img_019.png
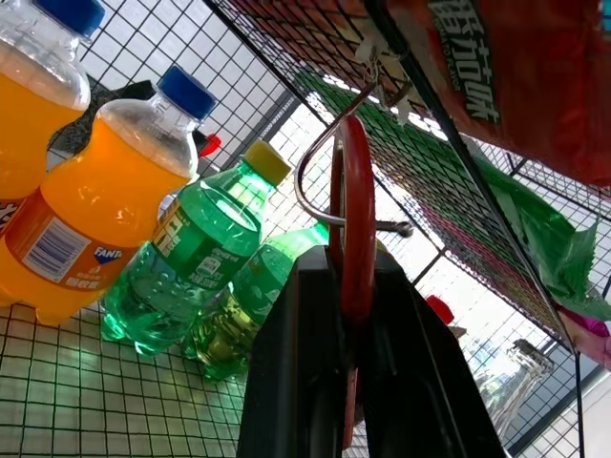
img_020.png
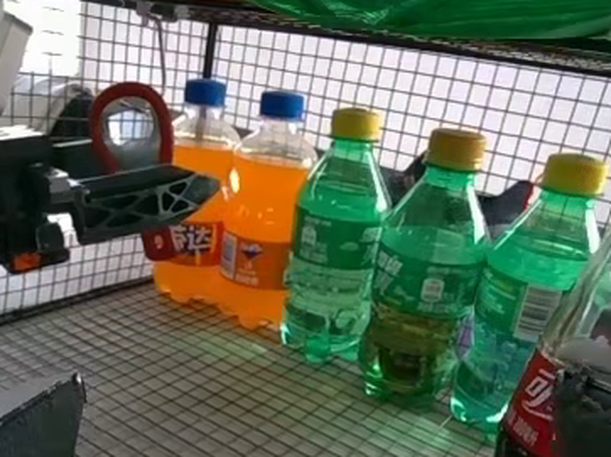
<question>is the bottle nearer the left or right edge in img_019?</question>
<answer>Left</answer>
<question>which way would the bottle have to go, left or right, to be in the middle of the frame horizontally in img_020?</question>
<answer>Left</answer>
